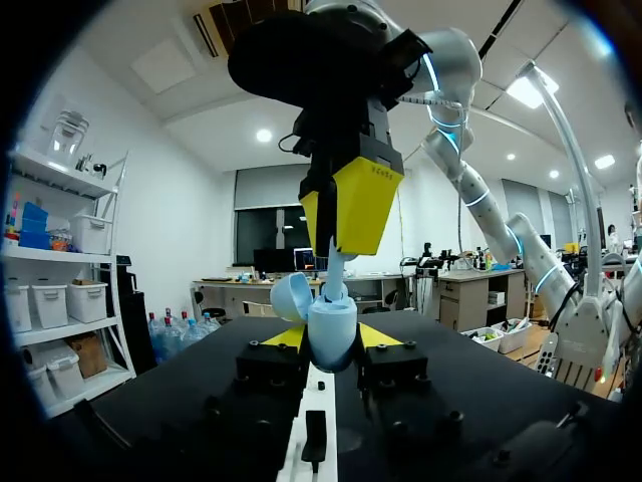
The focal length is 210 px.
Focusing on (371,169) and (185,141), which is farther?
(185,141)

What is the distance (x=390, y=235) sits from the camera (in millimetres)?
3066

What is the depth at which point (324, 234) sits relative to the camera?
0.114m

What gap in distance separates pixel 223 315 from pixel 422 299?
8.000 feet

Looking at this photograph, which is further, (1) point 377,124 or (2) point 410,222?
(2) point 410,222

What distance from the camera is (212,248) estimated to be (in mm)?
2853

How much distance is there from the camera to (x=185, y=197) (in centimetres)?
217.9

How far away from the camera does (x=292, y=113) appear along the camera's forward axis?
1855mm

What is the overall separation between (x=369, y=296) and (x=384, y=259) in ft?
1.968

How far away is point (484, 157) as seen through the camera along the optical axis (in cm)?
240.2

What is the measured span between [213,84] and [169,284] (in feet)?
6.943

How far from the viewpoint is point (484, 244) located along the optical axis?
2.806m

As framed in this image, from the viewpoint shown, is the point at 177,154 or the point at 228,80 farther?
the point at 177,154

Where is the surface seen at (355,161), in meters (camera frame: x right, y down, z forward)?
(0.010, -0.034, 0.079)

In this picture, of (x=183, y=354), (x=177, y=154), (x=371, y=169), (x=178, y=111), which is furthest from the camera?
(x=177, y=154)

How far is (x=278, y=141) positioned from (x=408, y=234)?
2.277m

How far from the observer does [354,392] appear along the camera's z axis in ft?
0.873

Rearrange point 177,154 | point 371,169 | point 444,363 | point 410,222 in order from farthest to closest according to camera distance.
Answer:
1. point 410,222
2. point 177,154
3. point 444,363
4. point 371,169

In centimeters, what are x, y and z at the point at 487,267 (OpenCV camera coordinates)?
(165.2, 23.6, 178.8)

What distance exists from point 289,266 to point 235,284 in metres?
0.820

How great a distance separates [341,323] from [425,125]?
2.585 m

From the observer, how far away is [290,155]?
9.072 feet

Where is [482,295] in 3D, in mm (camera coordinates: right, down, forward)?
(1386, 463, 1541)
